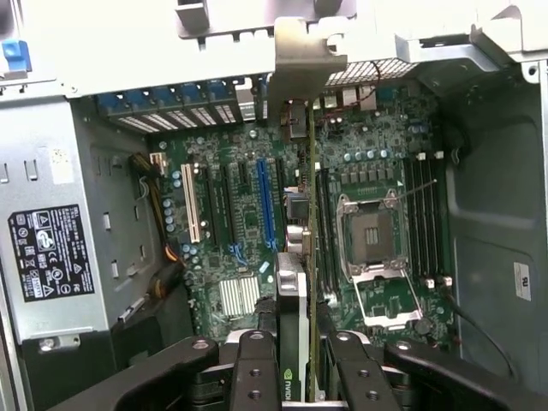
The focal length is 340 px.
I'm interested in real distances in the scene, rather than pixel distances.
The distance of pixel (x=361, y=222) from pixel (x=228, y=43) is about 25.7 cm.
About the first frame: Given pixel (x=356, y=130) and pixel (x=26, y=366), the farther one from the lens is pixel (x=356, y=130).
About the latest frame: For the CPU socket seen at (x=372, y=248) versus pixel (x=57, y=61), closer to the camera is pixel (x=57, y=61).
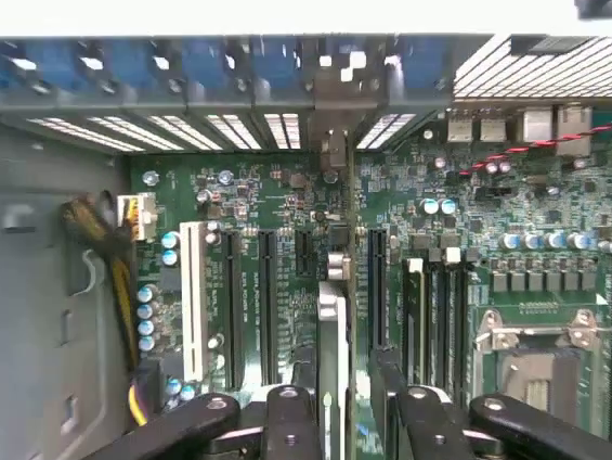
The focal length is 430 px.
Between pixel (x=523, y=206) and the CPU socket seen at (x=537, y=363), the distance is 9.2 cm.
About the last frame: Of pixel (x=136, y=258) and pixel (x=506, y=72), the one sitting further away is pixel (x=136, y=258).
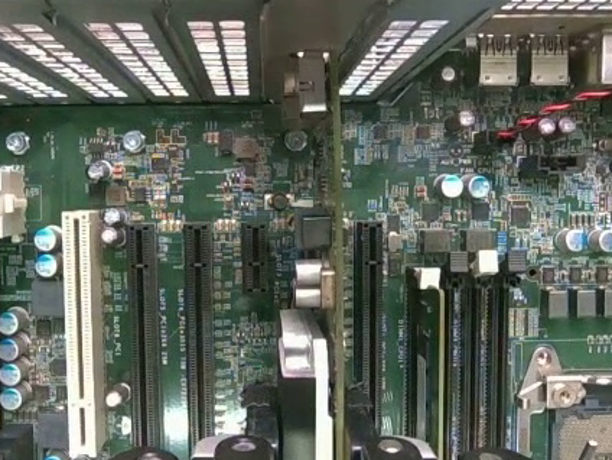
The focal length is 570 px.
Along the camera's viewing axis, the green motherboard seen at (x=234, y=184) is 20.7 cm out.
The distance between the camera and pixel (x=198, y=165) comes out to 20.6 cm.
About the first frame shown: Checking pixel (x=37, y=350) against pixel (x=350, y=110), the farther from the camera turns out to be pixel (x=350, y=110).
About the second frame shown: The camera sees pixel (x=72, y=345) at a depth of 19.2 cm.
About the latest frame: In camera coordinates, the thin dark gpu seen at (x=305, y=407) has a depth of 13.5 cm.
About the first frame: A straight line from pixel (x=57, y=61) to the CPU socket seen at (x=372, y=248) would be 34.0 cm long.
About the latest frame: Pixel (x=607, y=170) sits 21.8 cm from the camera.
